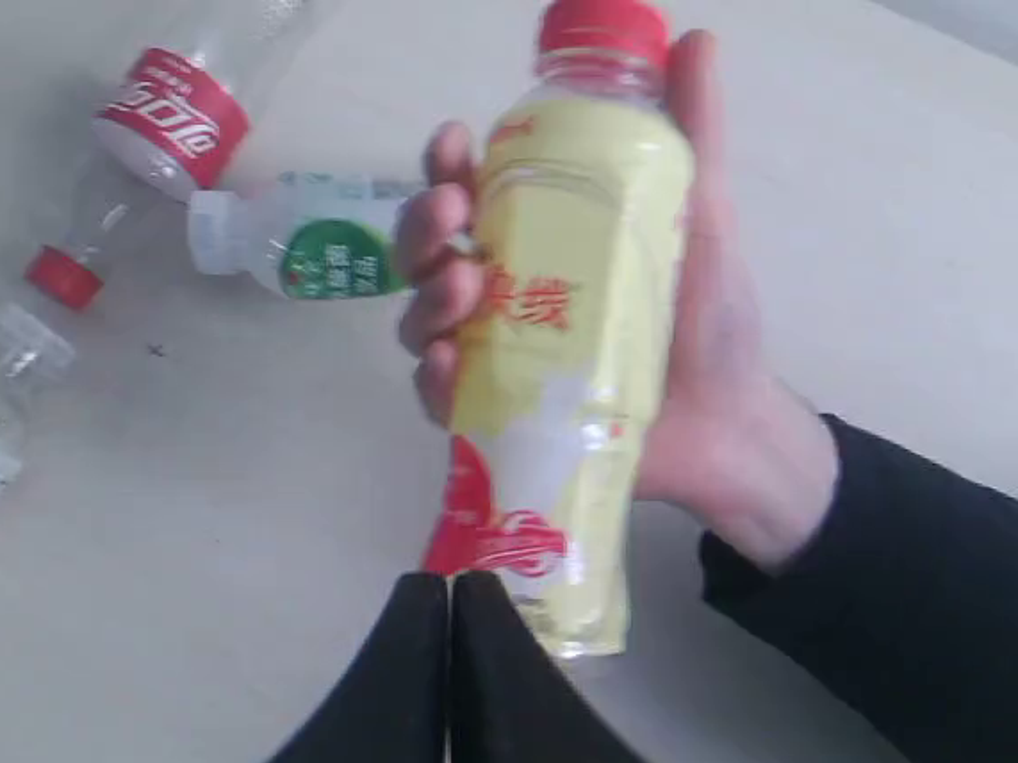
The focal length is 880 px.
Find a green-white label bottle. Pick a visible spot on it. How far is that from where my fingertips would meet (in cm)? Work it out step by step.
Where the fingertips would meet: pixel (456, 643), depth ≈ 12.0 cm
Green-white label bottle: pixel (314, 252), depth ≈ 40.0 cm
Ahead = object depth − fingertip depth = 40.0 − 12.0 = 28.0 cm
Right of the fingertips ≈ -6.1 cm
Down from the fingertips ≈ -10.0 cm
Total distance = √(ahead² + right² + down²) = √(28.0² + (-6.1)² + (-10.0)²) = 30.4 cm
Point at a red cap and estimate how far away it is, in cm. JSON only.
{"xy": [603, 29], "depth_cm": 23.8}
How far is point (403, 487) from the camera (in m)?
0.449
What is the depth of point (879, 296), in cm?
48.3
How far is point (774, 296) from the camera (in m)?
0.480
